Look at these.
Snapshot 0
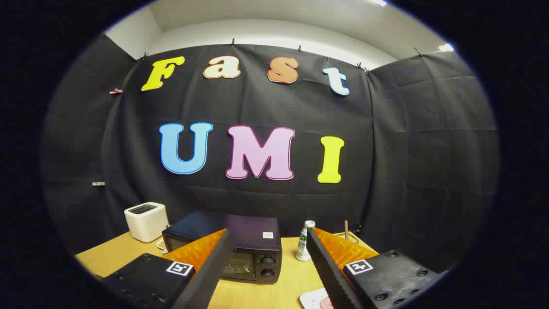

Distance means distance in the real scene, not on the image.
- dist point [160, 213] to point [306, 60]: 138.8 centimetres
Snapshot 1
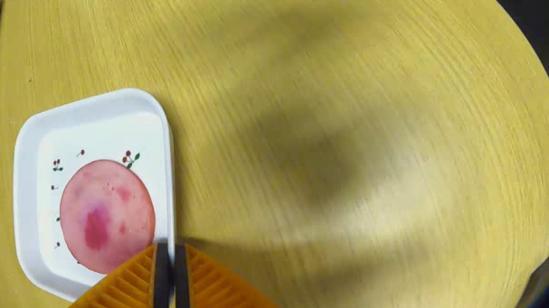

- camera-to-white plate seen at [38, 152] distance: 17.9 centimetres
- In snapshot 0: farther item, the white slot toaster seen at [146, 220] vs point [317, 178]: point [317, 178]
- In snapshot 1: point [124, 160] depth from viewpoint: 17.0 centimetres
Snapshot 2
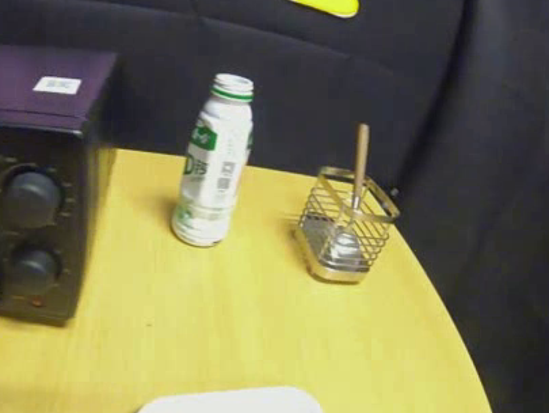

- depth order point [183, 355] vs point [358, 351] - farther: point [358, 351]
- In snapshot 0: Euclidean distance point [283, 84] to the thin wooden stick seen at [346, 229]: 95.7 centimetres
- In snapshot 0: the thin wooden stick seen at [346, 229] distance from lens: 53.6 centimetres
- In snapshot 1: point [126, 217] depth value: 16.1 centimetres
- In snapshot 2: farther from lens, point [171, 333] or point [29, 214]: point [171, 333]
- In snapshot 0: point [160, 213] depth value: 53.3 centimetres
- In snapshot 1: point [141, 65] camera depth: 18.3 centimetres
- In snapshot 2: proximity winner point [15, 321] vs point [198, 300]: point [15, 321]
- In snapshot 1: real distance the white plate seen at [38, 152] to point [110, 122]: 8.0 centimetres
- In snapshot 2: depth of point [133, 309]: 37.6 centimetres
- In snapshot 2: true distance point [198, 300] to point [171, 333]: 5.5 centimetres
